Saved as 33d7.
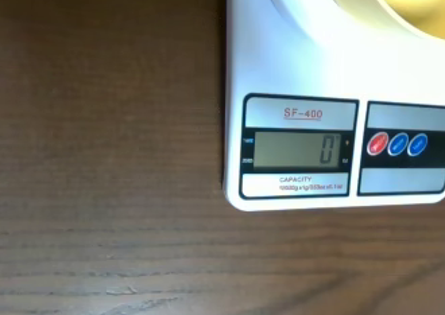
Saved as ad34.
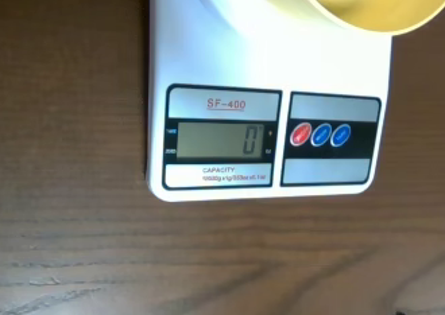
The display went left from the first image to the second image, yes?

yes

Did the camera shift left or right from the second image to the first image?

left

